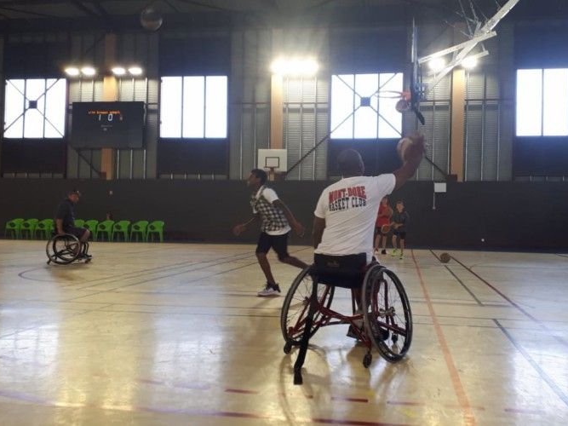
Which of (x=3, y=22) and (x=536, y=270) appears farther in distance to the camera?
(x=3, y=22)

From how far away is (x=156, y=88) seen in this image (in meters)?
22.3

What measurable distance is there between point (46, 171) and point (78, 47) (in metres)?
5.86

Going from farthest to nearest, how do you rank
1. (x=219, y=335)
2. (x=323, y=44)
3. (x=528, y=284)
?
1. (x=323, y=44)
2. (x=528, y=284)
3. (x=219, y=335)

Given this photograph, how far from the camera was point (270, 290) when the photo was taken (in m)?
6.50

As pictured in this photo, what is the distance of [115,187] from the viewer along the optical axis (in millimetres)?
21813

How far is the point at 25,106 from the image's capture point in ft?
76.0

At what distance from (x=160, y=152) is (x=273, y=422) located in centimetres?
2064

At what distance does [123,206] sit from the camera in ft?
71.4

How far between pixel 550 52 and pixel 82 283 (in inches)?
759

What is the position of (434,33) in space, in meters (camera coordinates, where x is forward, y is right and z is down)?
(20.31, 6.29, -7.48)

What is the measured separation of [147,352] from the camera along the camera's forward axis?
3.73 meters

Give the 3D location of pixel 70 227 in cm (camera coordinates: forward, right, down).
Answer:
(1011, -425, 28)

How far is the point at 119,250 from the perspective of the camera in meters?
14.9

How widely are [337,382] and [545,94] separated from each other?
783 inches

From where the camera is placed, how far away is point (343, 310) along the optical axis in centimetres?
548

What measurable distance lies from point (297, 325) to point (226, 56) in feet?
65.1

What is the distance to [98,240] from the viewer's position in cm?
2088

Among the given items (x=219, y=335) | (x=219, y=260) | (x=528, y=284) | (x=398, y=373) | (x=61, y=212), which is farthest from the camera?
(x=219, y=260)

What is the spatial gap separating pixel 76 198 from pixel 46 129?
15.1m

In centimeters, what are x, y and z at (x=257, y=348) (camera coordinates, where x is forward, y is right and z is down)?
(381, -20, 104)

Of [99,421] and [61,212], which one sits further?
[61,212]
